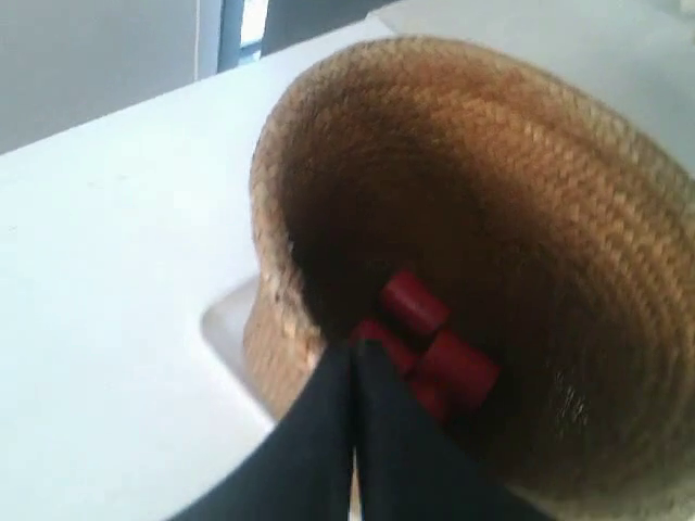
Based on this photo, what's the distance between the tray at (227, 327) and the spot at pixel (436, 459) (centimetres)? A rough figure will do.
My estimate is 38 cm.
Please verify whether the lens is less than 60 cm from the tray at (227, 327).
yes
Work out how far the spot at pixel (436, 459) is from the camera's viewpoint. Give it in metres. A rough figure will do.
Close to 0.07 m.
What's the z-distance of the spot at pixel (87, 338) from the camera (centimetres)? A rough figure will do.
The camera is 42 cm from the spot at pixel (87, 338).
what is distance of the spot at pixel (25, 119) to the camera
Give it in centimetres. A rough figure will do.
Roughly 67 cm from the viewpoint.
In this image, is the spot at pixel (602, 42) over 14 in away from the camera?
yes
